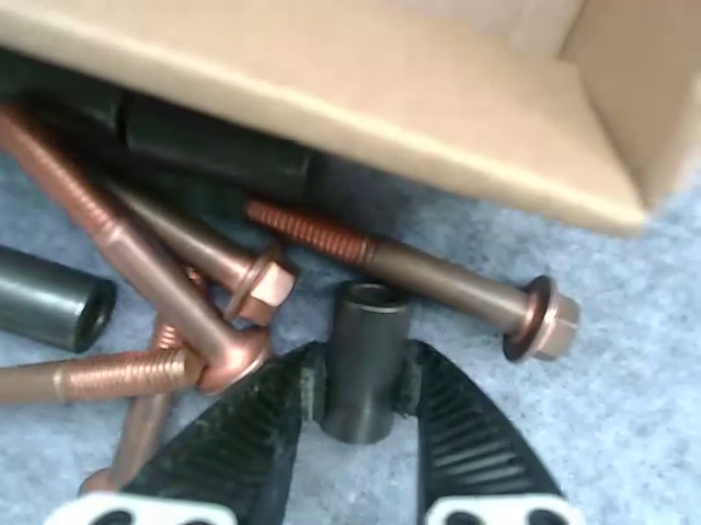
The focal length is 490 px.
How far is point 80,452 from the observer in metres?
0.134

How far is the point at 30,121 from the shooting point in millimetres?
99

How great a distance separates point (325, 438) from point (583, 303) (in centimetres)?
7.2

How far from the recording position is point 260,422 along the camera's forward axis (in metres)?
0.095

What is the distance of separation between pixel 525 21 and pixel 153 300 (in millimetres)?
95

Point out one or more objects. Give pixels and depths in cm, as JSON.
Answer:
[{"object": "dark sleeve", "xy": [366, 322], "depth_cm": 10.5}]

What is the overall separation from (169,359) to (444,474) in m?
0.066

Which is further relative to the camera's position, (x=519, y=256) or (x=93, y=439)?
(x=93, y=439)

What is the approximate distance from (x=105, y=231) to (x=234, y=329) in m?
0.035

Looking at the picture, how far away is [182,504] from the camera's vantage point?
0.241 feet

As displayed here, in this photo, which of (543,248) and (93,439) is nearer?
(543,248)

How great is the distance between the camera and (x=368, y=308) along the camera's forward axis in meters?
0.104

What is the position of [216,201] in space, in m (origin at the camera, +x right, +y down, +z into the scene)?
(-0.034, -0.014, 0.115)

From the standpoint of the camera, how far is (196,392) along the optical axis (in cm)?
12.6

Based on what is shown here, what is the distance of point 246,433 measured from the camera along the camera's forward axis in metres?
0.091

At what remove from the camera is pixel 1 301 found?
0.105 m

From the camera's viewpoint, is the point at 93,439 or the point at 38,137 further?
the point at 93,439

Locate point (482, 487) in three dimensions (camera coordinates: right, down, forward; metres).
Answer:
(0.019, 0.036, 0.080)
